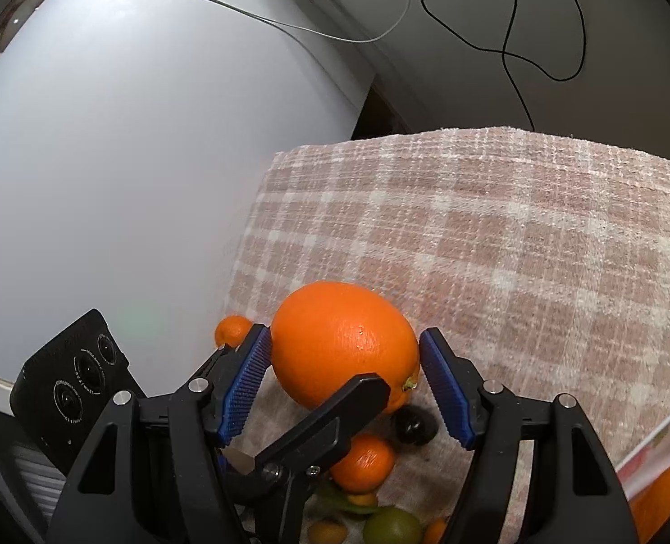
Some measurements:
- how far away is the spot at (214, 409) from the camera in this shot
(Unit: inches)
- I'd say 2.7 inches.
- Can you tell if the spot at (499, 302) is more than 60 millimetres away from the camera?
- yes
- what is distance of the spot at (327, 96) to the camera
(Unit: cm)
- About 35.9 centimetres from the camera.
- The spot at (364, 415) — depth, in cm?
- About 8.8 centimetres.
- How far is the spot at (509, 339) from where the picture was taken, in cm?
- 11.5 centimetres or so.
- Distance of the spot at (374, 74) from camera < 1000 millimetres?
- yes
